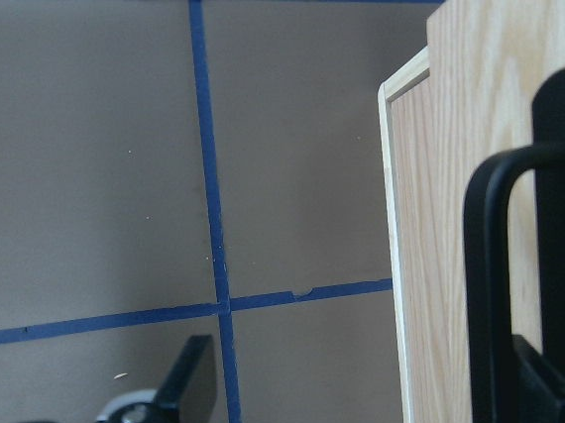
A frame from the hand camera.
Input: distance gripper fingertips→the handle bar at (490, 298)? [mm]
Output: 52 mm
